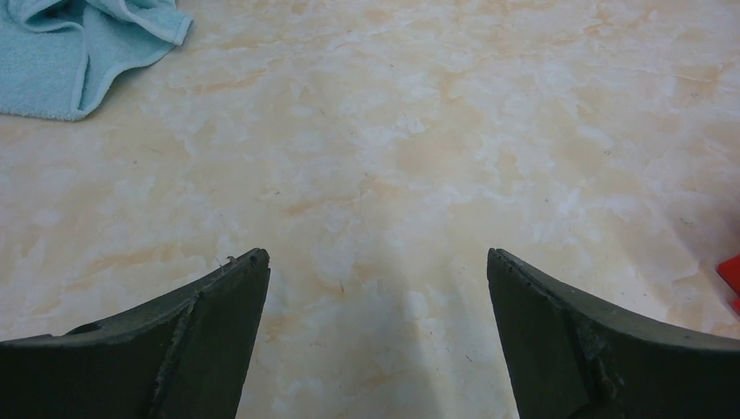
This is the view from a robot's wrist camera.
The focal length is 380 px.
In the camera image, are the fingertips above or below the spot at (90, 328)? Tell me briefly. In the camera image, the fingertips are above the spot at (90, 328).
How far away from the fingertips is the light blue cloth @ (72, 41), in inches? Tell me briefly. Close to 12.9 inches.
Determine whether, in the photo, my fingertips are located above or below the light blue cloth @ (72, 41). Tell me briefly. In the photo, the fingertips are below the light blue cloth @ (72, 41).
